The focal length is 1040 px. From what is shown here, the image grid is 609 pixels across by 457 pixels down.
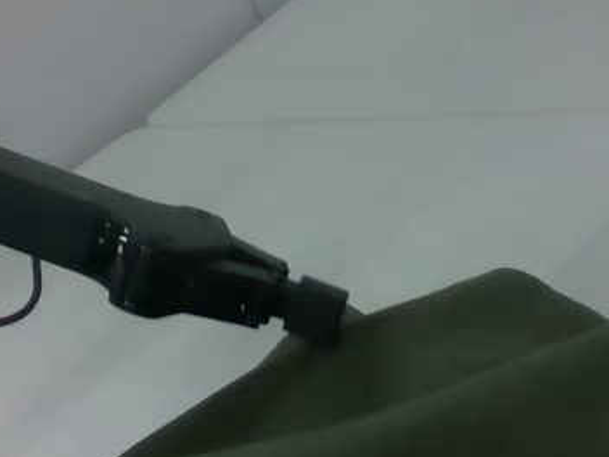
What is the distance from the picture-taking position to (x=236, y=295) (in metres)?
0.396

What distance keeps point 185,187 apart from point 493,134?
0.255 meters

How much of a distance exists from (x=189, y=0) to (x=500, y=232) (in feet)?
1.985

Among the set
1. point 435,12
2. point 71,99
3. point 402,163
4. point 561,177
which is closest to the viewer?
point 561,177

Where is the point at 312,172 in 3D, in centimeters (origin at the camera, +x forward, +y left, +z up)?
(68.3, -0.5, 3.7)

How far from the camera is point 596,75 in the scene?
60.9 cm

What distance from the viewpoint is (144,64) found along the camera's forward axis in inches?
39.74

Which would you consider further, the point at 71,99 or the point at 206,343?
the point at 71,99

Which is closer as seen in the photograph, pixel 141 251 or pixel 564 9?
pixel 141 251

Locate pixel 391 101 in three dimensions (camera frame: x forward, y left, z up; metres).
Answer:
(0.723, -0.060, 0.087)

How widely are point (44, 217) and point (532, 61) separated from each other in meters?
0.381

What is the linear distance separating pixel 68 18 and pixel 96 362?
0.456 m

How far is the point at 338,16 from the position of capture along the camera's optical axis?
95.4 cm

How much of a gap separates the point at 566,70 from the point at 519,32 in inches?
3.76

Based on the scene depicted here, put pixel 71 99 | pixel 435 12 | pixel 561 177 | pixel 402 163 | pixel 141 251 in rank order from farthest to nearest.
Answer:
pixel 71 99
pixel 435 12
pixel 402 163
pixel 561 177
pixel 141 251

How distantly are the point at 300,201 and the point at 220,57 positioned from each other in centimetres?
40.9

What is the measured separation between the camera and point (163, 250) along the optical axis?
0.381 metres

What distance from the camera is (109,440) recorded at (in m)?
0.517

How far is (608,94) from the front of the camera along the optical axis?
58.4 cm

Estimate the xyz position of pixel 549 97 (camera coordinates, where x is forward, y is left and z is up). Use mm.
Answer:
(613, -141, 75)

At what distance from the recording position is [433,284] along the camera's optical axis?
500 millimetres

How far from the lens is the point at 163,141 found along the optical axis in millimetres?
891

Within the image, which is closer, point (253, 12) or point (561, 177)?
point (561, 177)
